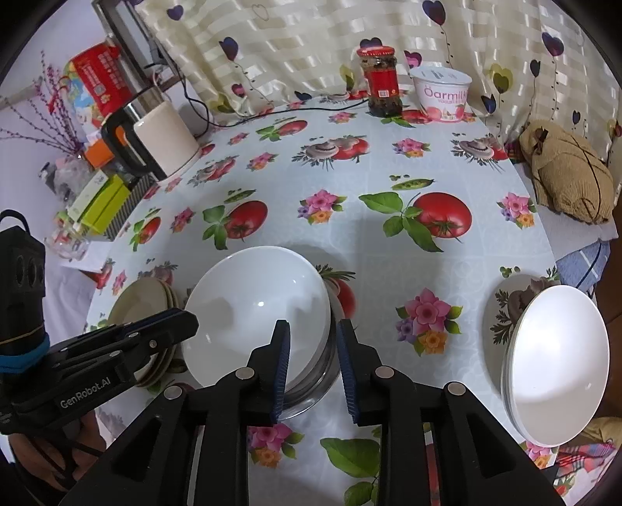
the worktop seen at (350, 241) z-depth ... 0.24 meters
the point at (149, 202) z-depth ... 0.47 meters
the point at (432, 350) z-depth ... 0.16 meters
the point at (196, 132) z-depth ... 0.60 meters
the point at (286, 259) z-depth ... 0.16 meters
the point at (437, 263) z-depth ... 0.20 meters
